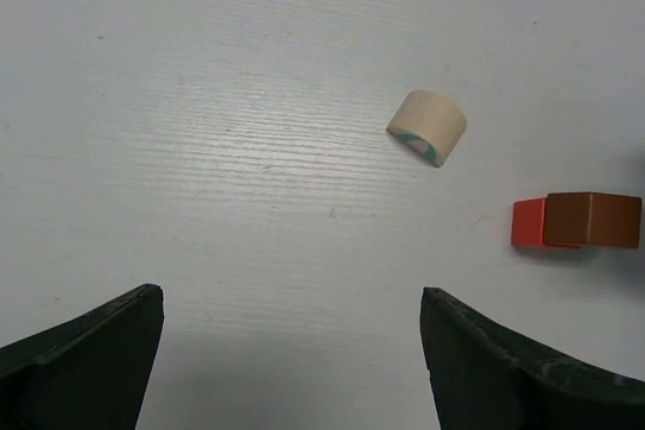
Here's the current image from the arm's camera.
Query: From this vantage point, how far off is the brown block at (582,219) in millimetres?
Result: 259
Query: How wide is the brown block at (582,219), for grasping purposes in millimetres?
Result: 29
